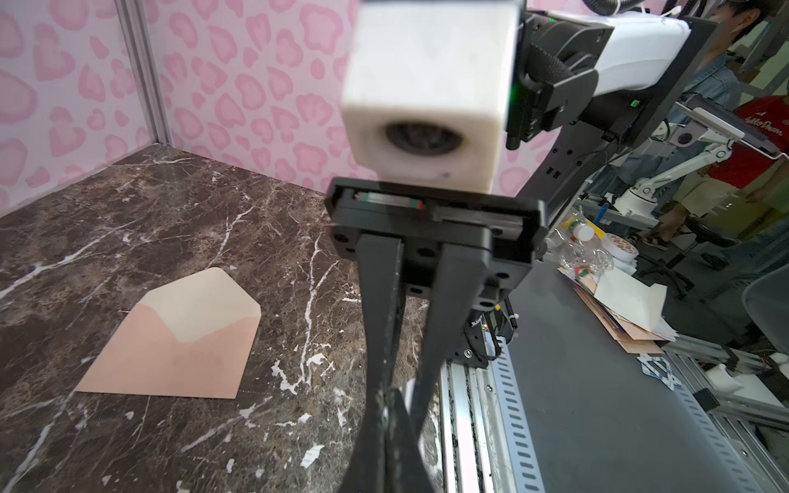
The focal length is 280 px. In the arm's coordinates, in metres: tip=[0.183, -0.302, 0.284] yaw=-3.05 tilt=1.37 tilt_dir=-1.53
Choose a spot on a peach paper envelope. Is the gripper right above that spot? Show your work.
Peach paper envelope: pixel (170, 354)
Going straight down, the gripper lands: below the picture
Offset right in the picture ≈ -0.202 m
Offset up in the picture ≈ 0.151 m
Picture right, in the arm's axes = (cos(yaw), sin(yaw)) = (cos(-3.05), sin(-3.05)) = (-0.996, -0.091)
Picture up, in the arm's axes = (-sin(yaw), cos(yaw)) = (0.091, -0.996)
Move = offset right × picture right + offset up × picture up = -0.202 × (-0.996, -0.091) + 0.151 × (0.091, -0.996) = (0.215, -0.132) m
New position = tip + move = (0.183, -0.302) + (0.215, -0.132) = (0.398, -0.434) m
Length of the move = √(0.215² + (-0.132)²) = 0.252 m
Lined up (within 0.02 m)? 0.252 ≥ 0.02, so no
